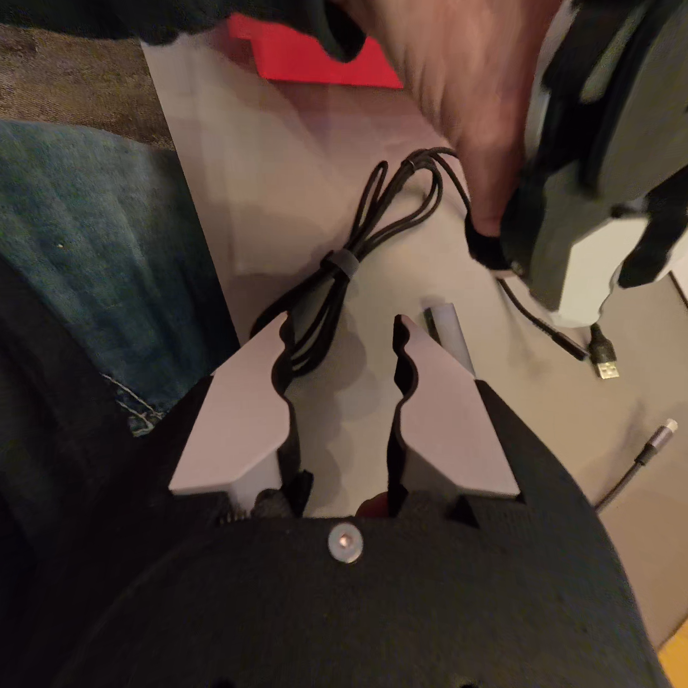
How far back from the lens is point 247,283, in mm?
Its depth is about 176 millimeters.
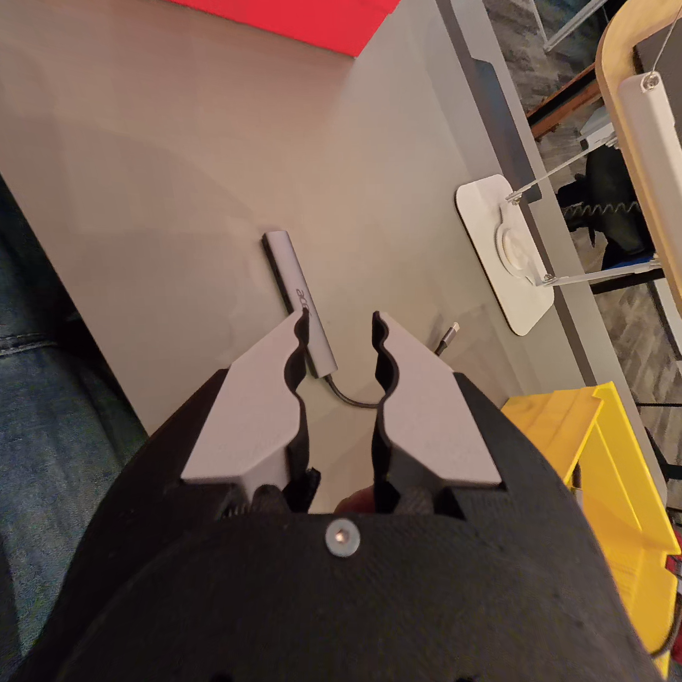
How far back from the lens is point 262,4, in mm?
Its depth is about 240 millimeters.
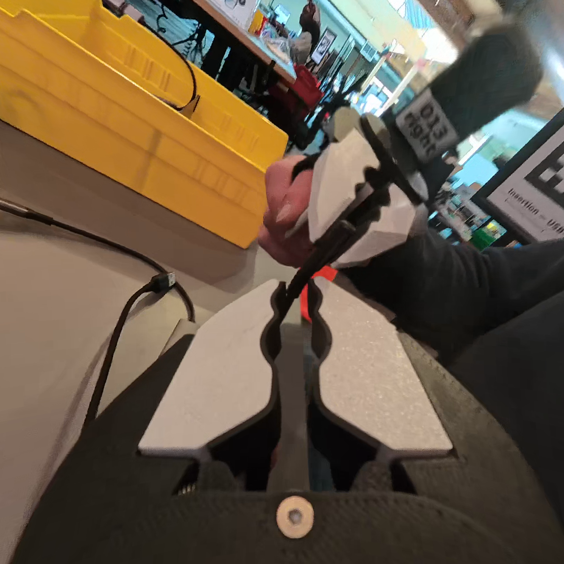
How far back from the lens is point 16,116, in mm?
Its depth is about 307 millimeters.
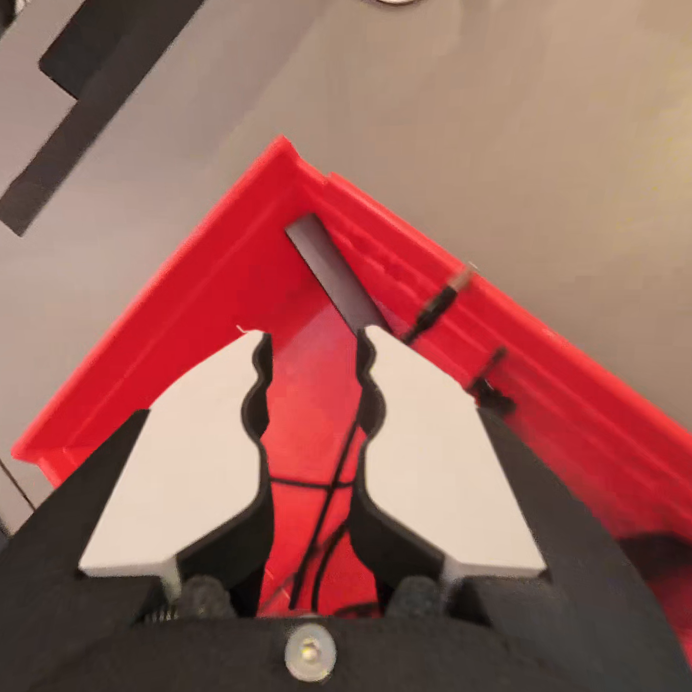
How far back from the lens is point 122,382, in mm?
Its depth is about 219 millimeters.
